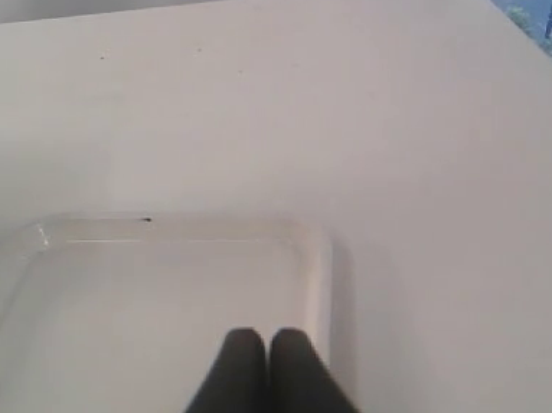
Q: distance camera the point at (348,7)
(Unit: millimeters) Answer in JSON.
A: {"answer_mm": 725}
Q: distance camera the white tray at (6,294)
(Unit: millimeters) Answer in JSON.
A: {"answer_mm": 380}
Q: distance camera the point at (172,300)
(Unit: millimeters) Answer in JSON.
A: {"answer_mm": 374}
